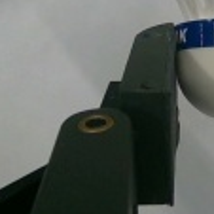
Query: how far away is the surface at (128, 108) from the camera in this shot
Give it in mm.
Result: Close to 78 mm.
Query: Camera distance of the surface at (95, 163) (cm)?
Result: That's 6.6 cm.
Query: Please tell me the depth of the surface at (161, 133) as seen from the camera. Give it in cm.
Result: Maybe 7.8 cm.
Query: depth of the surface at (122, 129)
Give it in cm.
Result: Maybe 7.3 cm.
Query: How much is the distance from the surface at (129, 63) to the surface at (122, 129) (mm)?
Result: It comes to 20 mm.
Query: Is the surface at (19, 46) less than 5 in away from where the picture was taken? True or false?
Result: false
